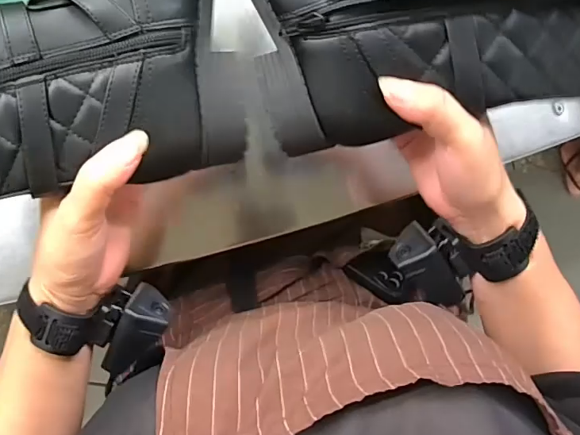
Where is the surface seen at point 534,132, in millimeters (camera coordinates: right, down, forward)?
(228, -70, 402)

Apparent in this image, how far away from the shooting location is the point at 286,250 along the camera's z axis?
17.46 inches

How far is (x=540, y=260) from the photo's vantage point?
0.981 ft

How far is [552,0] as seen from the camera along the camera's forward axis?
22.4cm

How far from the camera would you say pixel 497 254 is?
0.288 metres

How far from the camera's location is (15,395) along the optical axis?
27.8cm

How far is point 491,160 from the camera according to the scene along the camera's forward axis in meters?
0.255

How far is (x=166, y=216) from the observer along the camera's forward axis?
462 millimetres

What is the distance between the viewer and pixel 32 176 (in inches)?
8.73

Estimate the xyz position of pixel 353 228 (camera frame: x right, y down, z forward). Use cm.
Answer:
(6.1, 1.1, 46.6)

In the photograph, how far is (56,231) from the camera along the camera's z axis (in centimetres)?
24.0
